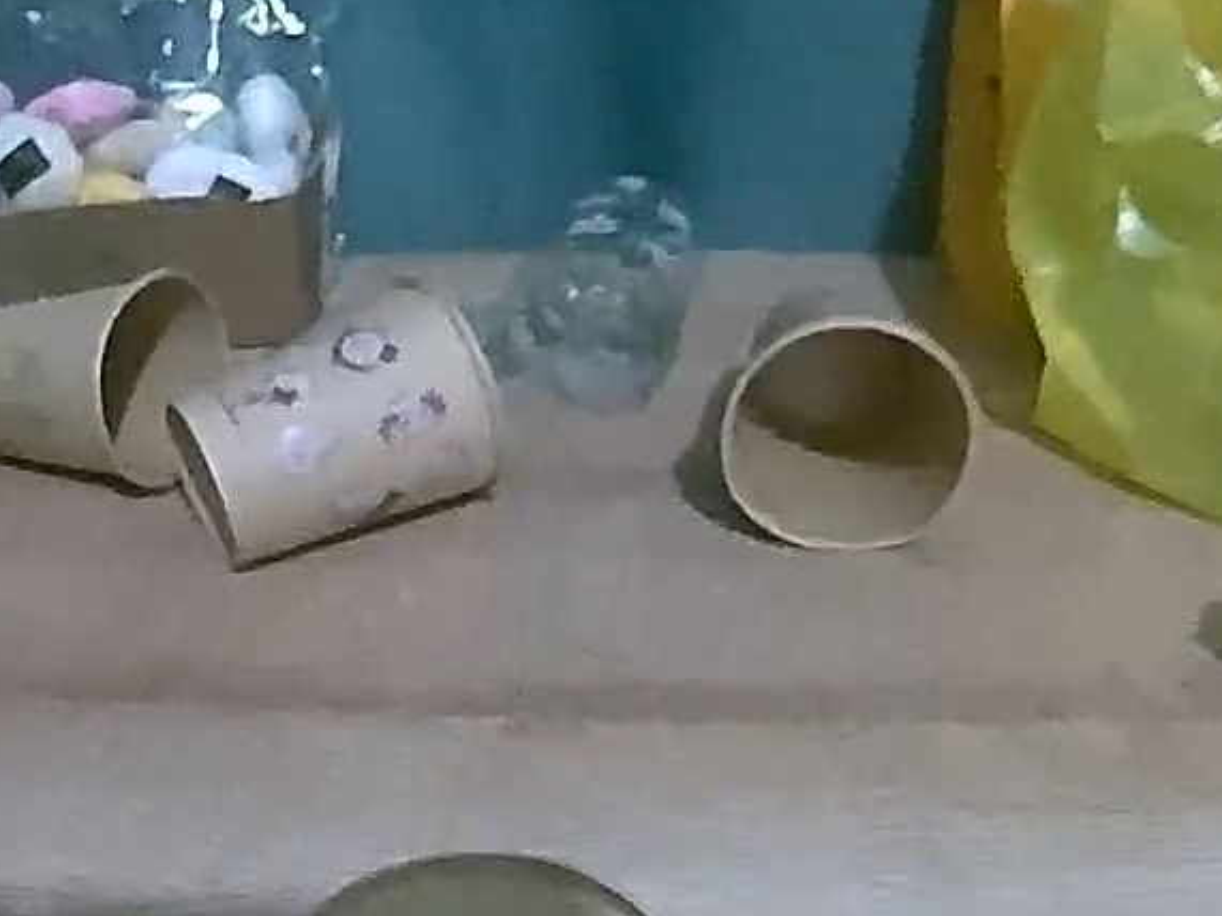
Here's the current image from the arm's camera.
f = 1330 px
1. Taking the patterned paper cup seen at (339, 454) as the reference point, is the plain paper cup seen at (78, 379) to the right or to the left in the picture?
left
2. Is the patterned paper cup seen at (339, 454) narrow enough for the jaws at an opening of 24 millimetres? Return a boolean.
false
